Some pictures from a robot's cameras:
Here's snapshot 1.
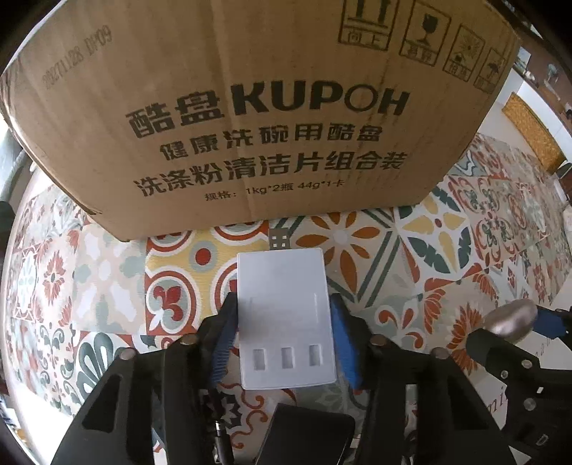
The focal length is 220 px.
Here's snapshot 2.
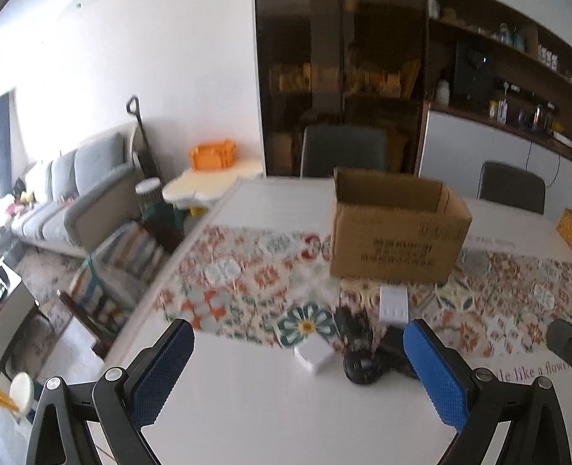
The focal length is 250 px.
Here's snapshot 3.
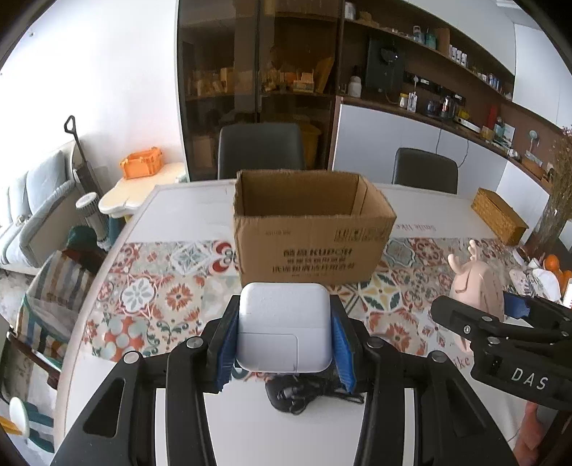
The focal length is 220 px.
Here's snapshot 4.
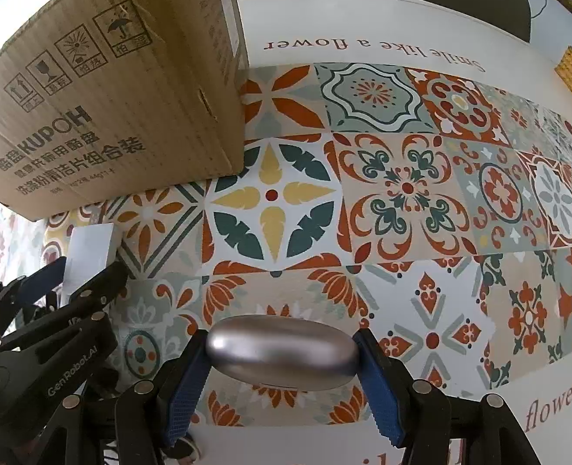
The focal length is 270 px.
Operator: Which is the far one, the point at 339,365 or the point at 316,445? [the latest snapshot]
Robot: The point at 316,445 is further away.
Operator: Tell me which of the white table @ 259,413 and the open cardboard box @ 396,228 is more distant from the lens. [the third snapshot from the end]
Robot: the open cardboard box
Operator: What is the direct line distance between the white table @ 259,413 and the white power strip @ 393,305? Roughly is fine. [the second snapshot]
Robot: About 262 mm, straight-line.
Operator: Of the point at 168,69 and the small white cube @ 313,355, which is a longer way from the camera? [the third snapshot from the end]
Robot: The farther one is the point at 168,69.
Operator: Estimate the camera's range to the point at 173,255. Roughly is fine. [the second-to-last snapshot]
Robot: Depth: 423 mm.
